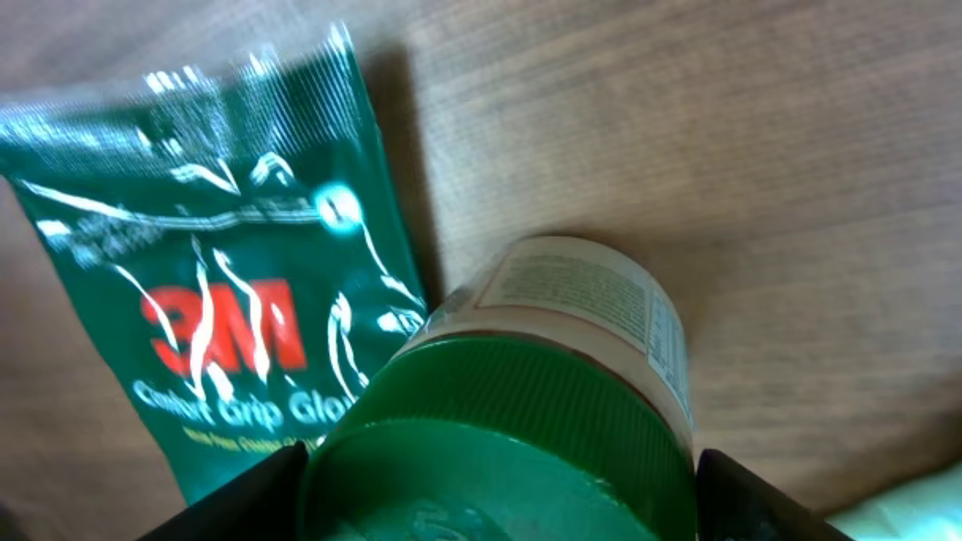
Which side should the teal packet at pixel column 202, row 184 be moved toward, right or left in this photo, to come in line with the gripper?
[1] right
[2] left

1

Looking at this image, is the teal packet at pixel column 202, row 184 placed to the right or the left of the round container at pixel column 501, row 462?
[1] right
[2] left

2

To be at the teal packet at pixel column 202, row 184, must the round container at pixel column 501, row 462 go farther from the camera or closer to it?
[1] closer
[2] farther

2

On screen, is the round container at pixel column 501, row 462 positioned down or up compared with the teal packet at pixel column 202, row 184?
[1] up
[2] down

2

